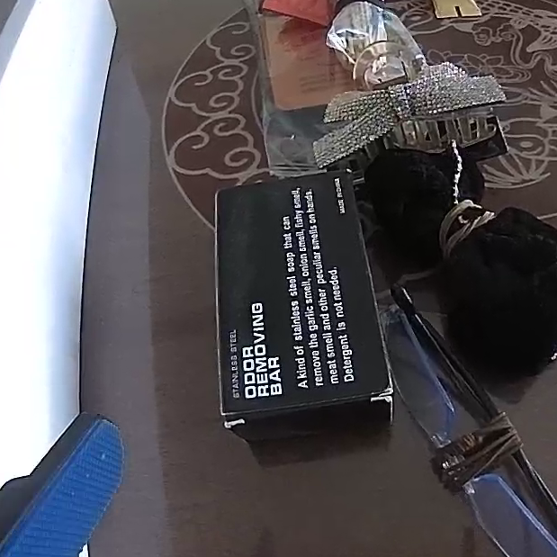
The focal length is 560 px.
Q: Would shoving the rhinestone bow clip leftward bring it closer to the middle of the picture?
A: yes
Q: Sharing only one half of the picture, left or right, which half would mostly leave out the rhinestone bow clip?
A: left
